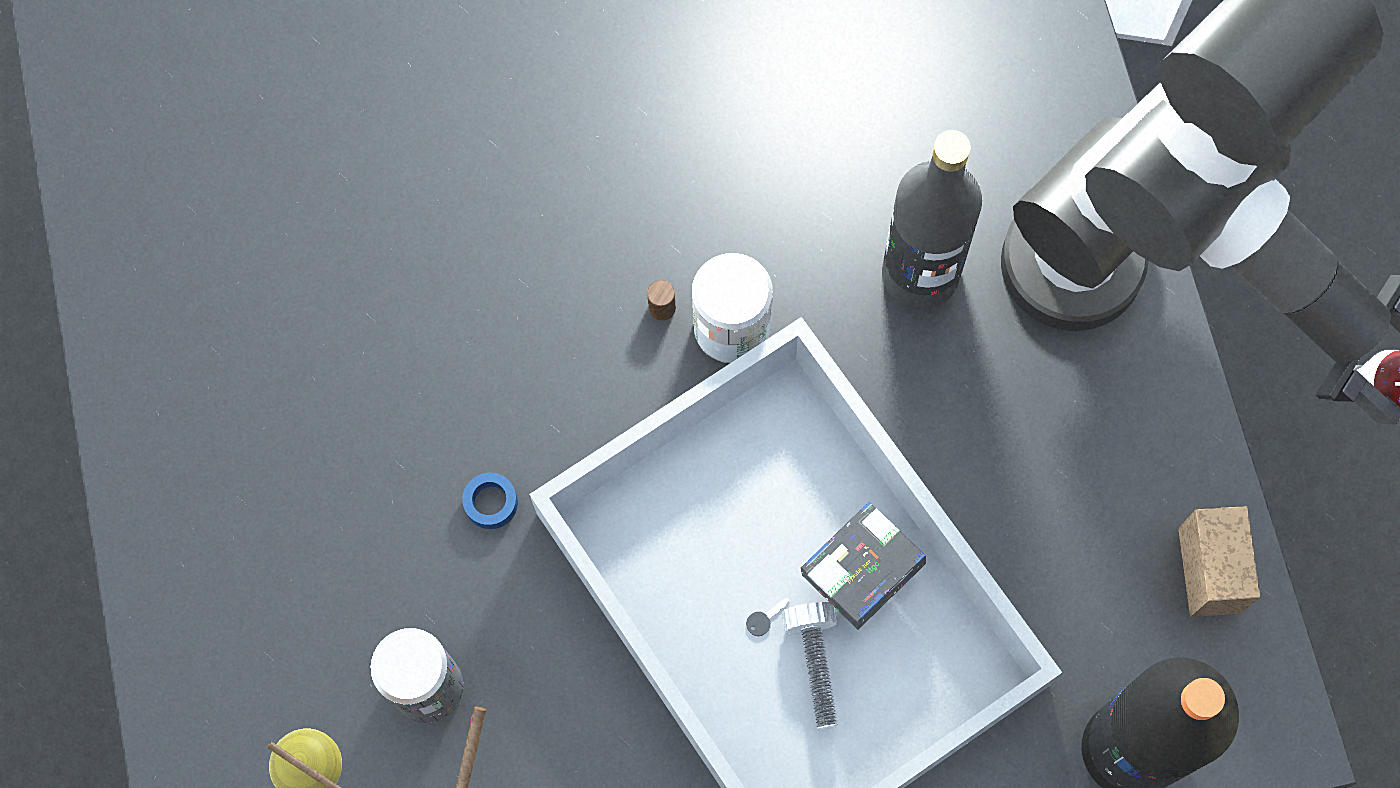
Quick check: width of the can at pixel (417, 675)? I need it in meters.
0.06 m
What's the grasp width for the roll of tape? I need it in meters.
0.05 m
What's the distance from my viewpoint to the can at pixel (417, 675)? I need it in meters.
1.78 m
